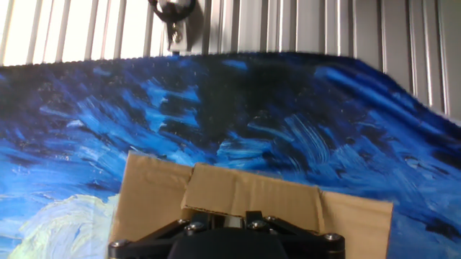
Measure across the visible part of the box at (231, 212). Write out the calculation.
Actual size ≈ 20.7 cm
Edge pixels: (119, 197), (388, 235)
Apparent size = √((388 − 119)² + (235 − 197)²) = 272 px
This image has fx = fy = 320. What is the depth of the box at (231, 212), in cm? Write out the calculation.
Distance from the camera = focal length × actual size / apparent size = 320 × 20.7 / 272 = 24.4 cm
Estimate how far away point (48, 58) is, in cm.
44.2
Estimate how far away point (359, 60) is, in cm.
41.3
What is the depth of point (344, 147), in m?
0.416
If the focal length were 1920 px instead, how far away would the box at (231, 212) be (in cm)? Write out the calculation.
Distance from the camera = focal length × actual size / apparent size = 1920 × 20.7 / 272 = 146.1 cm
